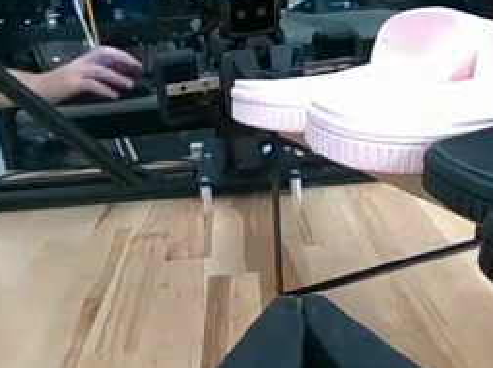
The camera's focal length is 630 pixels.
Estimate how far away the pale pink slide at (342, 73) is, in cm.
40.8
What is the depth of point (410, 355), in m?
0.419
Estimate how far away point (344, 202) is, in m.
0.710
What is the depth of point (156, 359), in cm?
44.0
